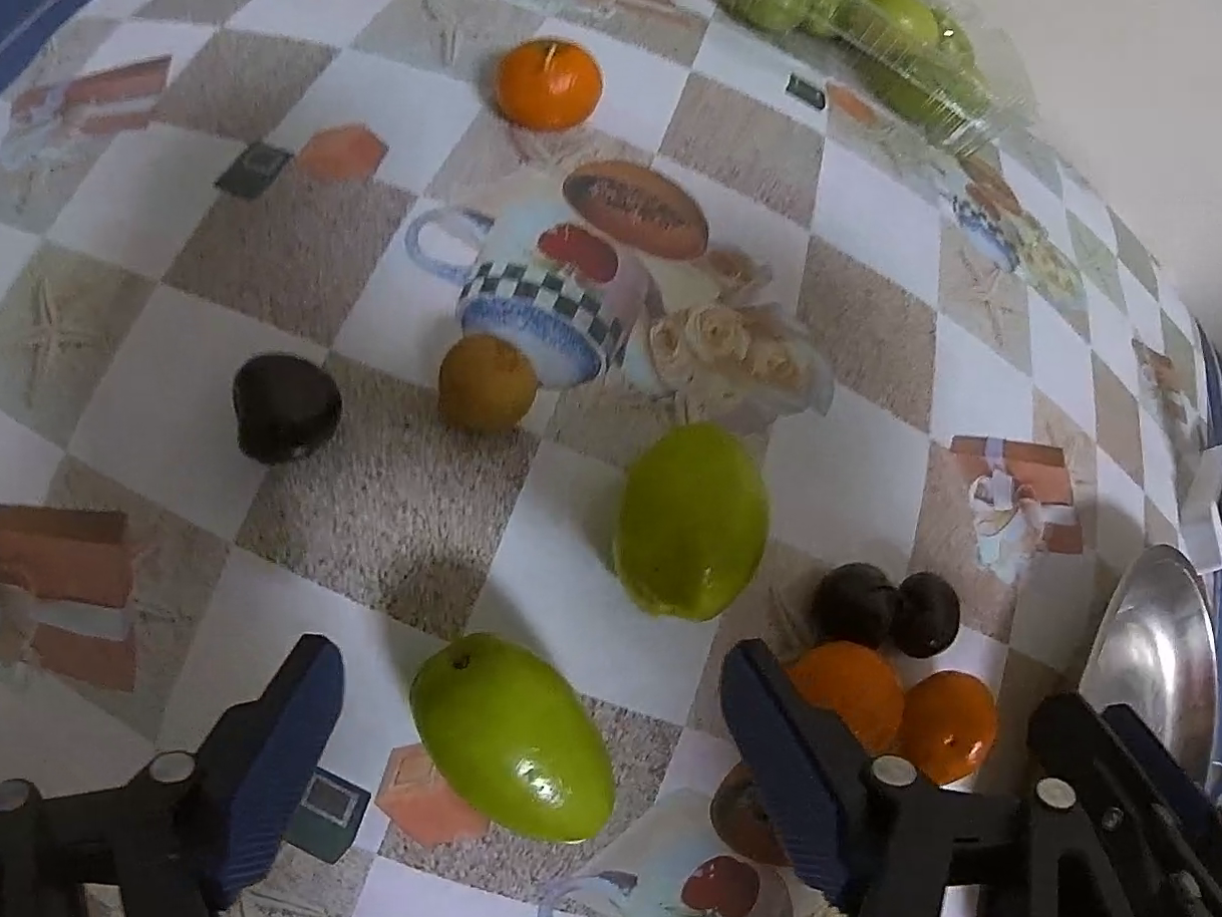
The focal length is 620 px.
(1) How much is the distance from the green mango near (510, 739) to the dark avocado near (284, 408) in meters? Reply in plain English.
Solution: The actual distance between the green mango near (510, 739) and the dark avocado near (284, 408) is close to 0.093 metres.
(2) 0.013 metres of clearance, enough for the brown fruit near (488, 381)?
Solution: Nope
(3) Give me the range from the camera to the dark avocado near (284, 408). In meters, please. Reply in plain English.
Solution: Seen from the camera, the dark avocado near (284, 408) lies at a depth of 0.142 metres.
